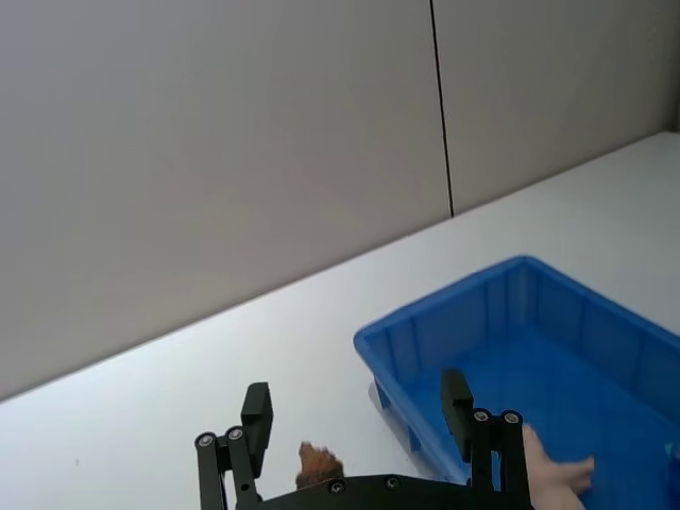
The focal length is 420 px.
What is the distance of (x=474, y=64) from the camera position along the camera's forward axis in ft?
1.749

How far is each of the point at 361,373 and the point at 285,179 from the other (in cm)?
24.4

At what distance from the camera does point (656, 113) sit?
68.2cm

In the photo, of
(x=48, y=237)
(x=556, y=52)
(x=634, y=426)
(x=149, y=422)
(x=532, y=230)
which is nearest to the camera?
(x=634, y=426)

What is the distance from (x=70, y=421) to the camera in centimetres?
40.5

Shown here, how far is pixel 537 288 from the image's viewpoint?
363 mm

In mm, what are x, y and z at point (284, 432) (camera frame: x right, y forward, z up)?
(-48, 347, -153)

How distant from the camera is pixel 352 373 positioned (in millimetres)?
390

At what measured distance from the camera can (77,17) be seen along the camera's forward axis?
370 mm

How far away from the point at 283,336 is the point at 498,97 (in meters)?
0.424

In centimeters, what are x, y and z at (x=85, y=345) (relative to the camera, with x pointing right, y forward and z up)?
(-29.5, 47.7, -11.2)

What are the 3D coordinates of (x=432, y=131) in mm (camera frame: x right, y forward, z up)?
(120, 551, 155)

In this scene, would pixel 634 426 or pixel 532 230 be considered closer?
pixel 634 426

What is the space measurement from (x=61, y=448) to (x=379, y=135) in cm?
46.7

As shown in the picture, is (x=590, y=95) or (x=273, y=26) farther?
(x=590, y=95)

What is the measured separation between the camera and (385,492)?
4.47 inches

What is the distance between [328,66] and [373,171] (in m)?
0.139

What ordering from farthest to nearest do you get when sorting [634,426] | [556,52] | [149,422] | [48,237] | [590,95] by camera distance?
[590,95] → [556,52] → [48,237] → [149,422] → [634,426]

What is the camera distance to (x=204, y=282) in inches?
20.12

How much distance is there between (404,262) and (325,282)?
0.333 feet

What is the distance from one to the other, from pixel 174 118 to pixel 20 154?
144 mm

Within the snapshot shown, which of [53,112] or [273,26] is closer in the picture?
[53,112]

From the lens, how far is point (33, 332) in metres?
0.448
